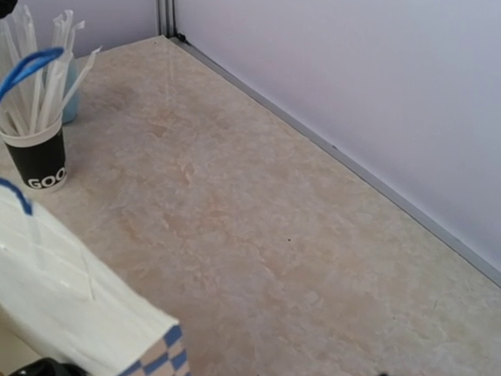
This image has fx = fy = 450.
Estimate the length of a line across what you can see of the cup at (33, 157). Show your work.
True size ≈ 7.0 cm
Opposite edges: (13, 160), (64, 153)
Size in pixels = √((64 - 13)² + (160 - 153)²) = 51 px
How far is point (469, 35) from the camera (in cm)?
45.7
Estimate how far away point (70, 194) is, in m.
0.607
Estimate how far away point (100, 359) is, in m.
0.254
